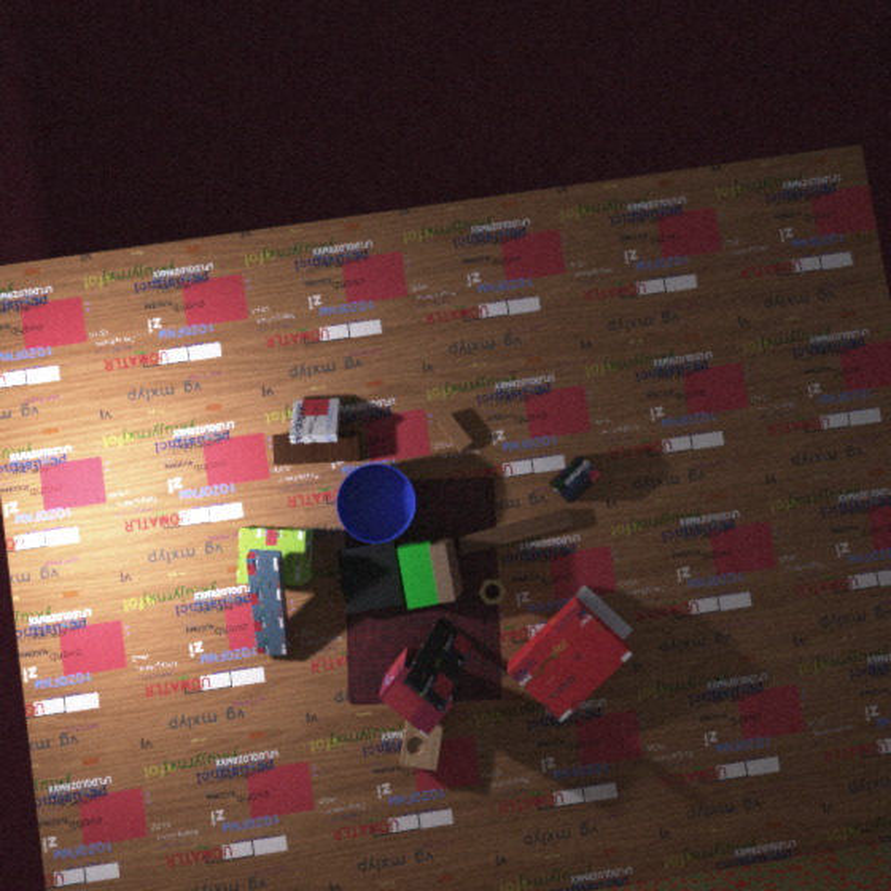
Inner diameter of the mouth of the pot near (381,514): 120 mm
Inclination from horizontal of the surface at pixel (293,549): 0°
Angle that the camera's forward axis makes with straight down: 3°
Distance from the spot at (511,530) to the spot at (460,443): 165 mm
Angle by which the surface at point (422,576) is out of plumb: 90°
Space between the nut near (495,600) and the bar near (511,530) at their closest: 49 mm
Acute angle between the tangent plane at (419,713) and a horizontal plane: 0°
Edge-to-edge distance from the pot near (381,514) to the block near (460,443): 96 mm
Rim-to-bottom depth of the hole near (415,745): 9 mm
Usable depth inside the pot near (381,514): 58 mm
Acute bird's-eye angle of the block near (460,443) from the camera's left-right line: 51°
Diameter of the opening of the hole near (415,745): 28 mm
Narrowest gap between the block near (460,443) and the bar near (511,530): 134 mm
